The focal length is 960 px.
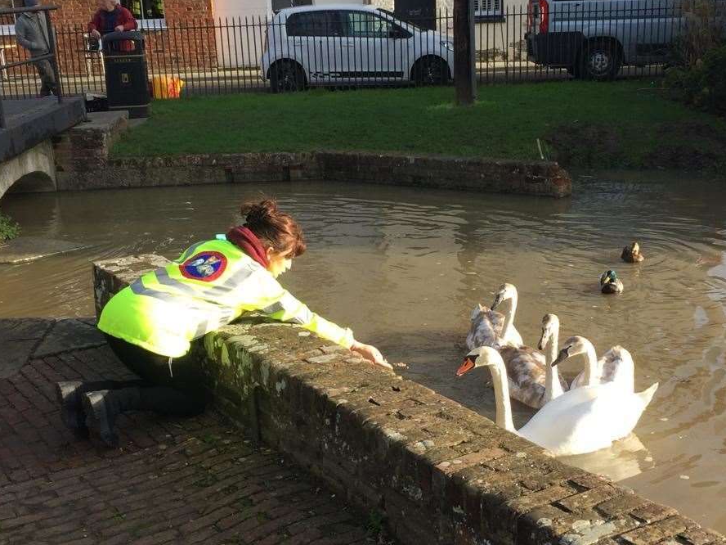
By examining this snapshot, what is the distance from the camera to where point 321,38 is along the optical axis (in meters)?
19.5

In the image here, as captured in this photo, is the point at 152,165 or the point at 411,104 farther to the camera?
the point at 411,104

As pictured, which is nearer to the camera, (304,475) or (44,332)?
(304,475)

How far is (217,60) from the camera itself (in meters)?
24.8

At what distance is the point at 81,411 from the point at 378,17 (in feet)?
52.6

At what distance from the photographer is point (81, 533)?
402 centimetres

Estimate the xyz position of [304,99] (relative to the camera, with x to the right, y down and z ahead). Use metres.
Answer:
(-1.04, -3.08, 17.15)

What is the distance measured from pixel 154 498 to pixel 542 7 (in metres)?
16.1

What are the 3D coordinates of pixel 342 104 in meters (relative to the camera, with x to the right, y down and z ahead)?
(-0.34, -2.84, 16.26)

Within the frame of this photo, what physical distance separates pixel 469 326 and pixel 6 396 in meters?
3.51

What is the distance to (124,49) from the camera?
51.0ft

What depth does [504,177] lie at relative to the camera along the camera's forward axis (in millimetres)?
12064

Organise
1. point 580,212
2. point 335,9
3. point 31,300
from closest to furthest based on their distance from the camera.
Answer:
point 31,300 < point 580,212 < point 335,9

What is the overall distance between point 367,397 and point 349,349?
73cm

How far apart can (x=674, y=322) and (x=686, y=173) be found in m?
6.21

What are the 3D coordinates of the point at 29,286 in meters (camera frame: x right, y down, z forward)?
(-3.02, 0.13, 8.73)

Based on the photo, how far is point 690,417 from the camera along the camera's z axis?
5735 mm

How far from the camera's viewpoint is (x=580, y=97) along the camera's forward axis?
15733 mm

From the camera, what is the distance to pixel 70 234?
428 inches

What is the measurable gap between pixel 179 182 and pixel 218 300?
9008mm

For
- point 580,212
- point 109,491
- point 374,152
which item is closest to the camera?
point 109,491

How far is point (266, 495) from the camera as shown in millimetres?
4213

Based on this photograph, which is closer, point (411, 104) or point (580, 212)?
point (580, 212)
